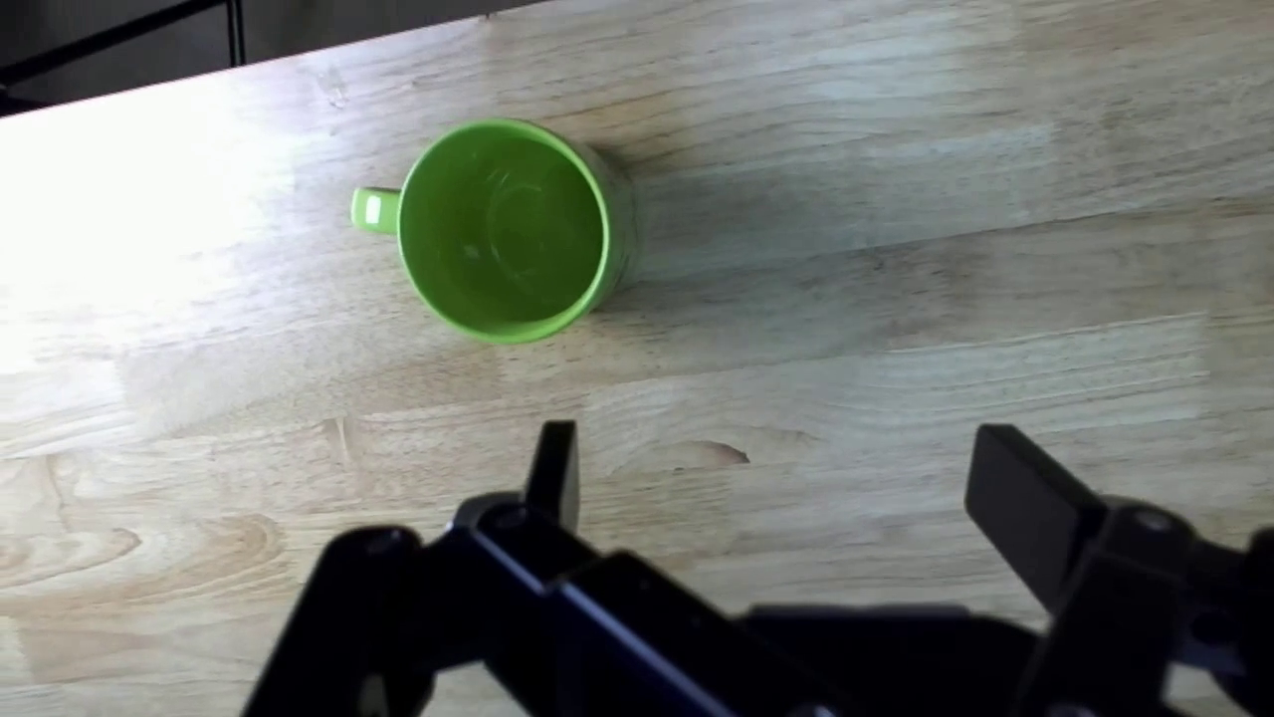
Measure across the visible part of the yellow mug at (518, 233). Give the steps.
Real size ≈ 8.7 cm
Endpoints: (436, 142), (589, 311)
Size in the image = √((589 - 436)² + (311 - 142)²) = 228 px
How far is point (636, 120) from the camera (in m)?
0.356
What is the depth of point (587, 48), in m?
0.351
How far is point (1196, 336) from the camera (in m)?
0.343
